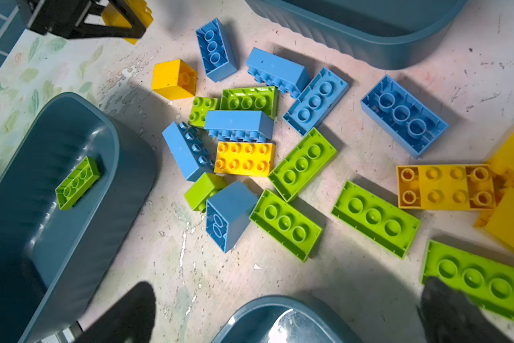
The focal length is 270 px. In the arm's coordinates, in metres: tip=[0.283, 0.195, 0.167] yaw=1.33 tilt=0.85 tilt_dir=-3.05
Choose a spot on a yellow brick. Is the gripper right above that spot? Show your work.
Yellow brick: at (242, 158)
Going straight down, the gripper lands at: (341, 258)
Error right in the picture ~ -0.093 m
Error up in the picture ~ 0.088 m
Picture right, in the arm's axes = (cos(yaw), sin(yaw)) = (cos(1.33), sin(1.33)) = (0.238, 0.971)
Picture up, in the arm's axes = (-sin(yaw), cos(yaw)) = (-0.971, 0.238)
Move = error right * picture right + error up * picture up = -0.093 * (0.238, 0.971) + 0.088 * (-0.971, 0.238) = (-0.108, -0.069) m
Goal = tip + move = (0.283, 0.195) + (-0.108, -0.069) = (0.175, 0.126) m
Length of the move = sqrt((-0.108)**2 + (-0.069)**2) = 0.128 m
Lined up (within 0.02 m)? 0.128 >= 0.02, so no
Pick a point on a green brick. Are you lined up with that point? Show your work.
Green brick: at (497, 286)
Going straight down, the gripper lands at: (341, 258)
Error right in the picture ~ 0.106 m
Error up in the picture ~ -0.014 m
Picture right, in the arm's axes = (cos(yaw), sin(yaw)) = (cos(1.33), sin(1.33)) = (0.238, 0.971)
Picture up, in the arm's axes = (-sin(yaw), cos(yaw)) = (-0.971, 0.238)
Move = error right * picture right + error up * picture up = 0.106 * (0.238, 0.971) + (-0.014) * (-0.971, 0.238) = (0.039, 0.100) m
Goal = tip + move = (0.283, 0.195) + (0.039, 0.100) = (0.322, 0.295) m
Length of the move = sqrt(0.039**2 + 0.100**2) = 0.107 m
Lined up (within 0.02 m)? 0.107 >= 0.02, so no
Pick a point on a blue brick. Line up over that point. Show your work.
Blue brick: at (393, 107)
Going straight down, the gripper lands at: (341, 258)
Error right in the picture ~ 0.054 m
Error up in the picture ~ 0.114 m
Picture right, in the arm's axes = (cos(yaw), sin(yaw)) = (cos(1.33), sin(1.33)) = (0.238, 0.971)
Picture up, in the arm's axes = (-sin(yaw), cos(yaw)) = (-0.971, 0.238)
Move = error right * picture right + error up * picture up = 0.054 * (0.238, 0.971) + 0.114 * (-0.971, 0.238) = (-0.098, 0.080) m
Goal = tip + move = (0.283, 0.195) + (-0.098, 0.080) = (0.185, 0.275) m
Length of the move = sqrt((-0.098)**2 + 0.080**2) = 0.127 m
Lined up already (within 0.02 m)? 0.127 >= 0.02, so no
